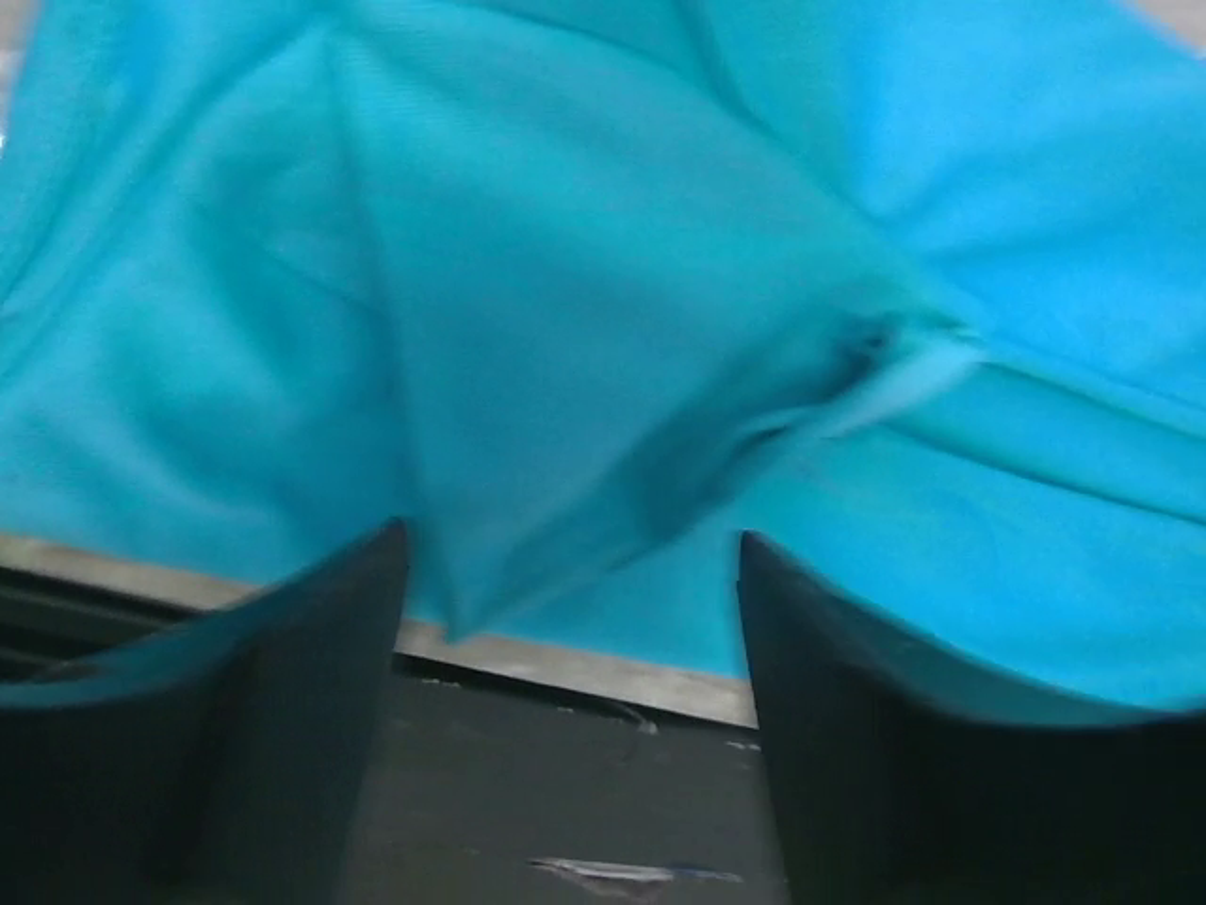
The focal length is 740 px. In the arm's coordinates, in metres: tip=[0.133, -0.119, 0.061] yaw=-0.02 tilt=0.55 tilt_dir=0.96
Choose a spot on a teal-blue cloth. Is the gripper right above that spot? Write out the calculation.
Teal-blue cloth: at (588, 287)
Going straight down, the gripper lands at: (517, 449)
Error right in the picture ≈ 0.018 m
Error up in the picture ≈ 0.041 m
Picture right, in the arm's axes = (cos(yaw), sin(yaw)) = (cos(-0.02), sin(-0.02)) = (1.000, -0.020)
Picture up, in the arm's axes = (-sin(yaw), cos(yaw)) = (0.020, 1.000)
Move = error right * picture right + error up * picture up = 0.018 * (1.000, -0.020) + 0.041 * (0.020, 1.000) = (0.019, 0.041) m
Target = tip + move = (0.133, -0.119) + (0.019, 0.041) = (0.152, -0.078) m
Length of the move = sqrt(0.019^2 + 0.041^2) = 0.045 m
Lined up (within 0.02 m)? 0.045 >= 0.02, so no
